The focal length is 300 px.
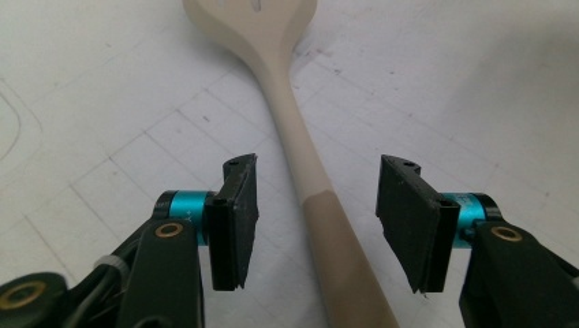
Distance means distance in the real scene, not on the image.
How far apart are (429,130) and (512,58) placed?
9.1 centimetres

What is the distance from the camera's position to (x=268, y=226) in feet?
0.401

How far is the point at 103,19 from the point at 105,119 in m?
0.089

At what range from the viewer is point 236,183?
0.081 meters

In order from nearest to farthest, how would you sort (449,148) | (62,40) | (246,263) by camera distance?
(246,263)
(449,148)
(62,40)

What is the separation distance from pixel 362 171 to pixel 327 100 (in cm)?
4.6

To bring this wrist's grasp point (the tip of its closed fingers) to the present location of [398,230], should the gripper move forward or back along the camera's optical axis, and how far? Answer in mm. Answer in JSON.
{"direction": "back", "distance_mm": 26}

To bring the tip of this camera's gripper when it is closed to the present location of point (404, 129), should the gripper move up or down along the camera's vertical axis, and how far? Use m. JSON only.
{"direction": "up", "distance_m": 0.024}

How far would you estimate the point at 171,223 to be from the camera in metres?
0.070

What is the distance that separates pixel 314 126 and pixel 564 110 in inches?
5.50

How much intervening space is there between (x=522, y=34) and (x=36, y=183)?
0.292 m

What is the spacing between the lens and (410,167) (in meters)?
0.090

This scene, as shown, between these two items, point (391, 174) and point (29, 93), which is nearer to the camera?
point (391, 174)

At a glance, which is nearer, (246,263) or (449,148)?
(246,263)

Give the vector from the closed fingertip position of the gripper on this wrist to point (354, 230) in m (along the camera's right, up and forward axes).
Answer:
(0.017, -0.021, 0.010)

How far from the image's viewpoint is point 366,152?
14.3cm

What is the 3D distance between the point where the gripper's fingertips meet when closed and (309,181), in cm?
1.4

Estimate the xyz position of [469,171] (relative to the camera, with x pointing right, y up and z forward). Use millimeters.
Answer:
(85, -4, 139)

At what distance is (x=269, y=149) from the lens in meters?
0.142

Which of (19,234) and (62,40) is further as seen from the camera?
(62,40)

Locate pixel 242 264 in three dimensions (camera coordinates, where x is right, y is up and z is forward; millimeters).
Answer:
(-12, -27, 79)

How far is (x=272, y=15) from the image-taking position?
6.46 inches

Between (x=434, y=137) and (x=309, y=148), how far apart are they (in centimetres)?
6.6

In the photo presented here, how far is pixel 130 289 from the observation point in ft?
0.166

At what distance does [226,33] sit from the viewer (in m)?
0.161

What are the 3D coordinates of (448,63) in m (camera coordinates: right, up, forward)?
(0.097, 0.060, 0.179)

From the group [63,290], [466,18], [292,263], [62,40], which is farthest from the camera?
[466,18]
